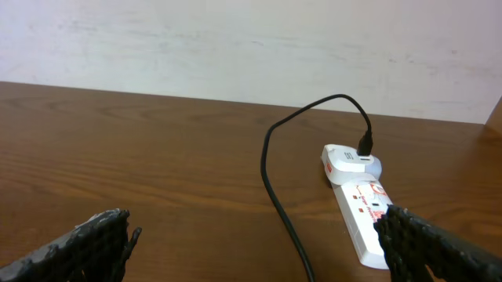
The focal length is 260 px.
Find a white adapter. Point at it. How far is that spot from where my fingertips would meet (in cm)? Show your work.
Where the fingertips would meet: at (248, 233), depth: about 9.5 cm
White adapter: at (353, 171), depth: about 32.9 cm
Forward = object depth - fingertip depth = 32.9 - 9.5 = 23.4 cm
Right of the fingertips: about 13.6 cm
Down from the fingertips: about 0.6 cm
Straight-line distance = sqrt(forward^2 + right^2 + down^2) = sqrt(23.4^2 + 13.6^2 + 0.6^2) = 27.1 cm
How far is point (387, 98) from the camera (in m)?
0.583
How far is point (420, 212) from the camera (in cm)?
34.1
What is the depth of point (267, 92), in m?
0.592
